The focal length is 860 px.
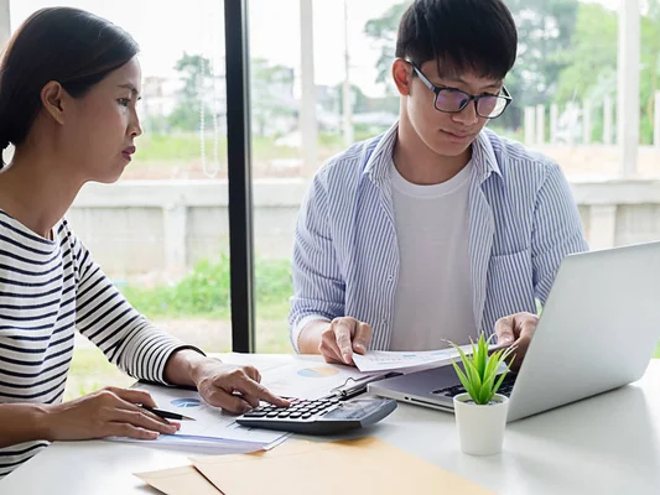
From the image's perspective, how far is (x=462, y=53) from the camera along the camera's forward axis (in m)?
1.75

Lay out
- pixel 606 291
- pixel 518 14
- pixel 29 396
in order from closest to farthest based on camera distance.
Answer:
pixel 606 291
pixel 29 396
pixel 518 14

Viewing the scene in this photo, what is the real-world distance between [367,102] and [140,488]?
163cm

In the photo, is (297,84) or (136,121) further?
(297,84)

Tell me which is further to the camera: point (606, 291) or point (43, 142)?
point (43, 142)

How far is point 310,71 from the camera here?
247 centimetres

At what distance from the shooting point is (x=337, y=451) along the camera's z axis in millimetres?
1151

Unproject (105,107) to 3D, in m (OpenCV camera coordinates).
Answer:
(-0.41, -0.26, 1.56)

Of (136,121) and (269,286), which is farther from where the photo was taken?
(269,286)

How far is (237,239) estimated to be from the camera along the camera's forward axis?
247 cm

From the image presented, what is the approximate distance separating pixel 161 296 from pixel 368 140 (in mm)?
882

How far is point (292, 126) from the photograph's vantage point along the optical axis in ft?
8.16

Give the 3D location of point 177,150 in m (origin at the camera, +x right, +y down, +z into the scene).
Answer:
(-0.44, -0.28, 2.52)

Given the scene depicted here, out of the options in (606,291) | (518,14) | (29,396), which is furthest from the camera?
(518,14)

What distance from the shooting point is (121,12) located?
250 cm

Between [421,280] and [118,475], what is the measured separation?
3.41 feet

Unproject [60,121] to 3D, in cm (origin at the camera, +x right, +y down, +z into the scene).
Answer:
(-49, -23, 155)

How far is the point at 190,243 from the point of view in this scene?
8.41 ft

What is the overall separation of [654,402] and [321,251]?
0.85 metres

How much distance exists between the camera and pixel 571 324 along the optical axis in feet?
4.01

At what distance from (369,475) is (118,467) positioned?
1.06 ft

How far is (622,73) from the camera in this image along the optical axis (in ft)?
7.96

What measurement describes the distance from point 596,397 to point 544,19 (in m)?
1.33
